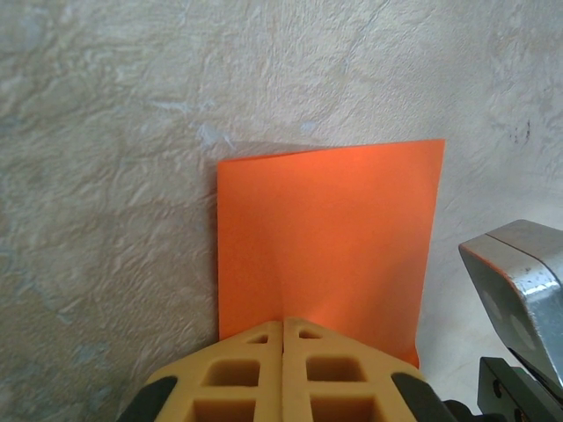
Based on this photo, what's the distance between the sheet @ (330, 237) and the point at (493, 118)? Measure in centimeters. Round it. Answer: 11
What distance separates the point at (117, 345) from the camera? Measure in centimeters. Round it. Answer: 7
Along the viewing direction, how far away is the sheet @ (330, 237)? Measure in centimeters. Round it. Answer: 10
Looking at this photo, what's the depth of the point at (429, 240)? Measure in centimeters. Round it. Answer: 14
